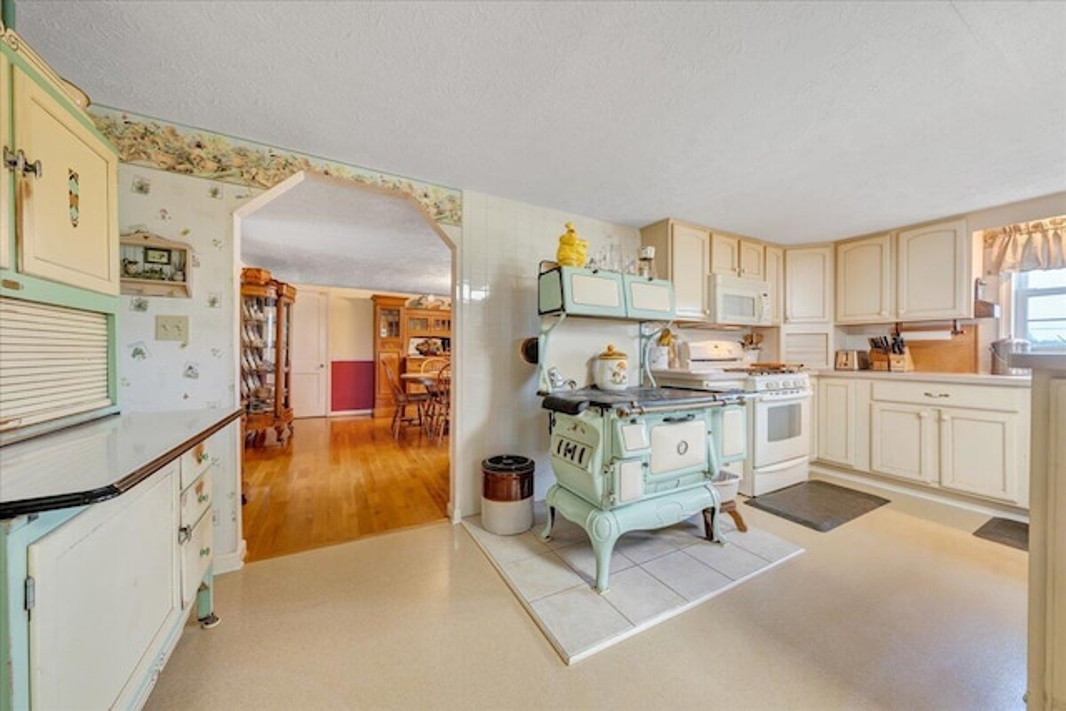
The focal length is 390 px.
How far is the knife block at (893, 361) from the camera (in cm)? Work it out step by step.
Endpoints: (869, 359), (911, 360)
True size ≈ 35.8 cm
Apparent size = √((911 - 869)² + (360 - 359)²) = 42 px
Depth = focal length × true size / apparent size = 390 × 35.8 / 42 = 332.4 cm
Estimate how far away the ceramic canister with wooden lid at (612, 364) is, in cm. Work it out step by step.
Endpoints: (610, 344), (610, 390)
True size ≈ 29.9 cm
Apparent size = 390 - 344 = 46 px
Depth = focal length × true size / apparent size = 390 × 29.9 / 46 = 253.5 cm
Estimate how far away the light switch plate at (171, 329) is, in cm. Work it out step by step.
Endpoints: (154, 329), (189, 329)
True size ≈ 15.9 cm
Apparent size = 189 - 154 = 35 px
Depth = focal length × true size / apparent size = 390 × 15.9 / 35 = 177.2 cm
